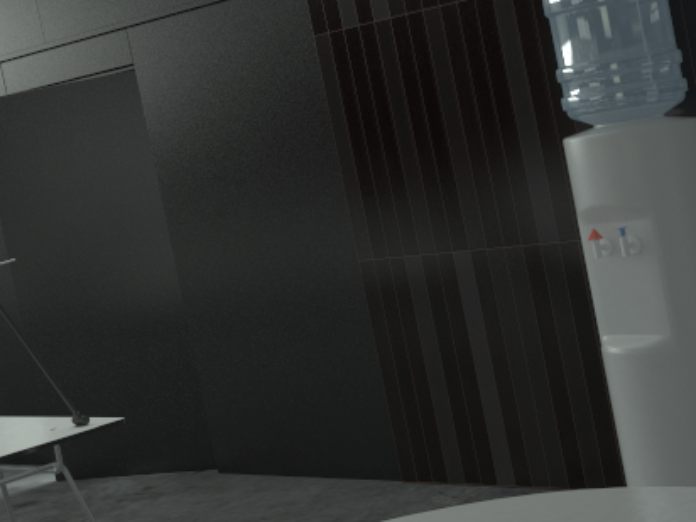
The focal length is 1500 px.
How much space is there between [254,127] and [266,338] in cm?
88

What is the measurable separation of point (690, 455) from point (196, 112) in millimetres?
2686

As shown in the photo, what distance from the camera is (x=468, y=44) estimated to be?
5249 mm

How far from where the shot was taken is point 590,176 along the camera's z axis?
447cm

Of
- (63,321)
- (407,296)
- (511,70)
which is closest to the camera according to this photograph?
(511,70)

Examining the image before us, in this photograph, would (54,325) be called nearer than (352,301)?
No

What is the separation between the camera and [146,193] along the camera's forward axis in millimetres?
6585

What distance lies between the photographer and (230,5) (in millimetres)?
5996

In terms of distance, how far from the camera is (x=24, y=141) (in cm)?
676

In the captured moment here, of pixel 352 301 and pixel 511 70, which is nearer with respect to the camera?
pixel 511 70

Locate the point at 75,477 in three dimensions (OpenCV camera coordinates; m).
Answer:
(-1.27, 1.01, 6.96)

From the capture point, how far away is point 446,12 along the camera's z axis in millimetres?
5287

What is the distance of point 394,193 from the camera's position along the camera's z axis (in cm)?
559

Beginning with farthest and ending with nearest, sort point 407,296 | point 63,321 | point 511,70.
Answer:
point 63,321 > point 407,296 > point 511,70

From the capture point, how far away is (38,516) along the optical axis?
20.7 feet

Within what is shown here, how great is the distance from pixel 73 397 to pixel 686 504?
5.04 meters

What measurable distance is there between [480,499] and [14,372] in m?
2.97

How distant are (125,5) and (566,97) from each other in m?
2.51

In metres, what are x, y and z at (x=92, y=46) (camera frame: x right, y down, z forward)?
(-1.14, -0.95, 6.59)

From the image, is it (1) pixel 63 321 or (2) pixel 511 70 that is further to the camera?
(1) pixel 63 321

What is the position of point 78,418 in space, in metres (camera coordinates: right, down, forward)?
(-0.78, 0.45, 4.31)

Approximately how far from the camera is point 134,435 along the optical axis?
6.81 meters

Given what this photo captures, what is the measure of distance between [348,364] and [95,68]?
1.82 m
